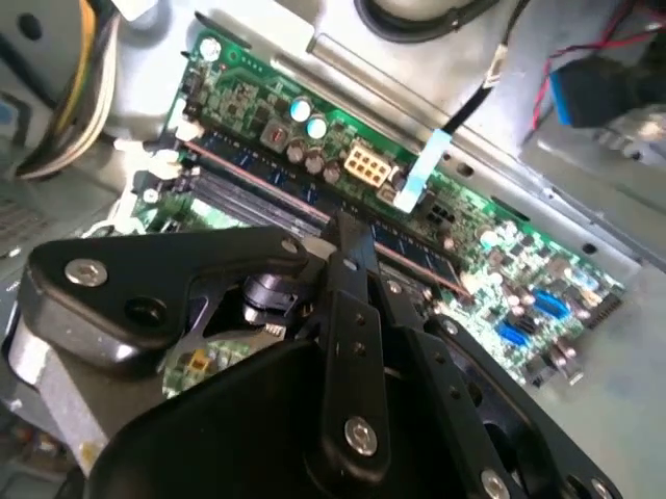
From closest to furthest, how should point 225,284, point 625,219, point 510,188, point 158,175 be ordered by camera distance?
point 225,284
point 625,219
point 158,175
point 510,188

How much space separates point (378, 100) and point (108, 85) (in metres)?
0.119

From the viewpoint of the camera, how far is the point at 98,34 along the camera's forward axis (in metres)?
0.165

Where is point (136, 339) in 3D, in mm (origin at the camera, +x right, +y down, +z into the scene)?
(-30, 14, 63)

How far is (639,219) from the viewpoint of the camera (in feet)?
0.397

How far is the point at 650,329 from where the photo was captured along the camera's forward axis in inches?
7.97

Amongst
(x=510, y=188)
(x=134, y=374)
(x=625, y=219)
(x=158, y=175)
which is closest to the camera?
(x=134, y=374)

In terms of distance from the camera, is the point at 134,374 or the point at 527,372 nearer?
the point at 134,374

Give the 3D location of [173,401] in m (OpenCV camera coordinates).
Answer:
(-0.025, 0.024, 0.063)

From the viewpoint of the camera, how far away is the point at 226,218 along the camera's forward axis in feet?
0.665

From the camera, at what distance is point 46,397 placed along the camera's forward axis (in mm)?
68

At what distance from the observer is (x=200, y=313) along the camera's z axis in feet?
0.305

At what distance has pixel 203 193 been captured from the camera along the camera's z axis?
7.53 inches

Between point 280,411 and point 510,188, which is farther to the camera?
point 510,188

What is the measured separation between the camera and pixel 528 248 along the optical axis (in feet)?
0.688

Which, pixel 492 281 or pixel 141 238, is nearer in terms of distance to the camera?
pixel 141 238

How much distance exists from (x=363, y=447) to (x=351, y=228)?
94mm

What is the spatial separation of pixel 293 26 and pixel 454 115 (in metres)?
0.077

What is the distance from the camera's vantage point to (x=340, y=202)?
18.3 centimetres

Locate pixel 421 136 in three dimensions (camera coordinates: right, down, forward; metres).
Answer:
(0.042, -0.053, 0.193)

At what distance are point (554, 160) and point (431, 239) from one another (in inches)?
2.50

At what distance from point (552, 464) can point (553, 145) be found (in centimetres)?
14.0

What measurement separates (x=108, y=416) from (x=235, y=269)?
40 millimetres
